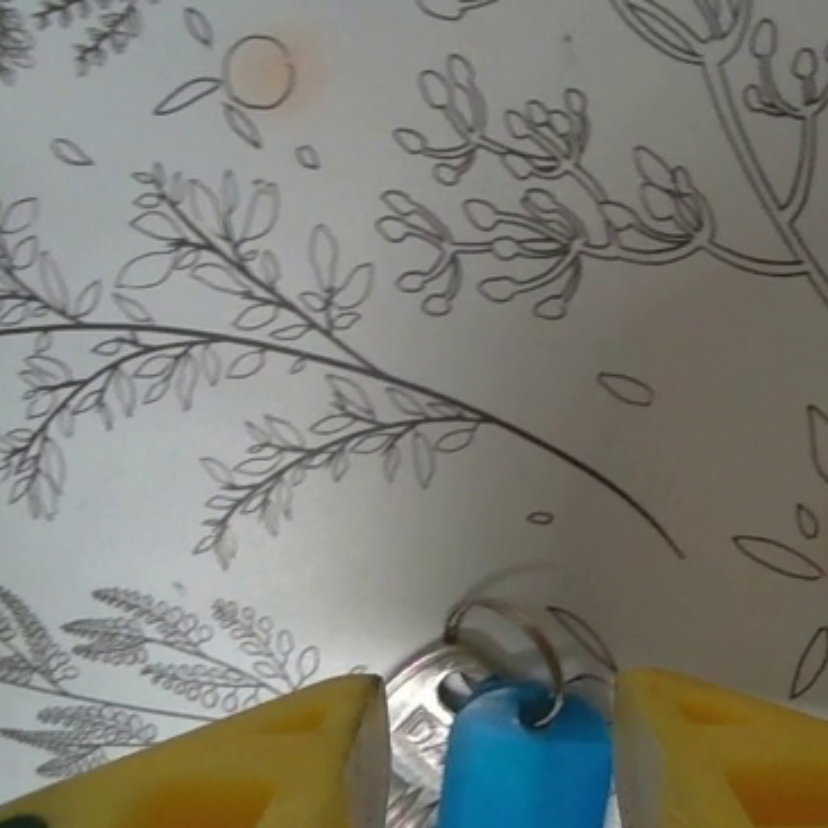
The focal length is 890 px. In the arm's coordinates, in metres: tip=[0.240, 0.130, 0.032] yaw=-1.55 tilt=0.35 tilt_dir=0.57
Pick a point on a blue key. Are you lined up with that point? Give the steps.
Blue key: at (525, 788)
Going straight down, the gripper lands at: (530, 625)
Error right in the picture ≈ 0.000 m
Error up in the picture ≈ -0.020 m
Picture right, in the arm's axes = (cos(yaw), sin(yaw)) = (cos(-1.55), sin(-1.55)) = (0.021, -1.000)
Picture up, in the arm's axes = (-sin(yaw), cos(yaw)) = (1.000, 0.021)
Move = error right · picture right + error up · picture up = 0.000 · (0.021, -1.000) + (-0.020) · (1.000, 0.021) = (-0.020, 0.000) m
New position = tip + move = (0.240, 0.130) + (-0.020, 0.000) = (0.220, 0.130) m
Length of the move = √((-0.020)² + 0.000²) = 0.02000 m
Lined up (within 0.02 m)? 0.02000 ≥ 0.02, so no
